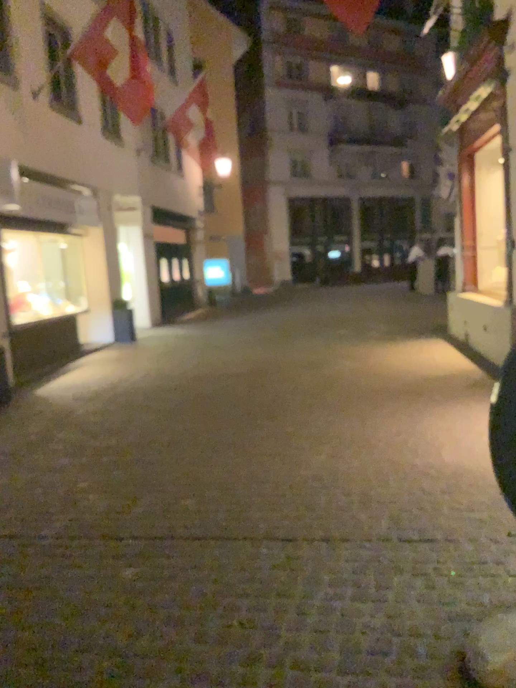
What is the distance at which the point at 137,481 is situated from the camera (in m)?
4.24

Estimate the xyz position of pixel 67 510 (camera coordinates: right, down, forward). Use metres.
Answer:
(-1.25, 1.15, 3.86)

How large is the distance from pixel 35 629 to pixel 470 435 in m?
3.09

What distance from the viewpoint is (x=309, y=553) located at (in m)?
2.93

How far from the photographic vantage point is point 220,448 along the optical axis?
475 cm

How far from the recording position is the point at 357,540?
9.88ft

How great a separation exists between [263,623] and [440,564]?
870 millimetres

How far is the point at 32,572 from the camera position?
3.10 metres

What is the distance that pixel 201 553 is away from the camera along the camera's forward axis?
307 centimetres

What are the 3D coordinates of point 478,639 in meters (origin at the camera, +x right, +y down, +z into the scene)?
(0.80, 1.10, 2.12)

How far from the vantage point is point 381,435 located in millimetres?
4547

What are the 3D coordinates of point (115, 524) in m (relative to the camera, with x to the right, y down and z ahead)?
(-0.86, 1.15, 3.56)

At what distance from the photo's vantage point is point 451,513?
3.16m

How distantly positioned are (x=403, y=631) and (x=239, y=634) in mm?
653

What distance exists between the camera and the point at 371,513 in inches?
130

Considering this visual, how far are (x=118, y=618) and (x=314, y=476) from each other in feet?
5.62
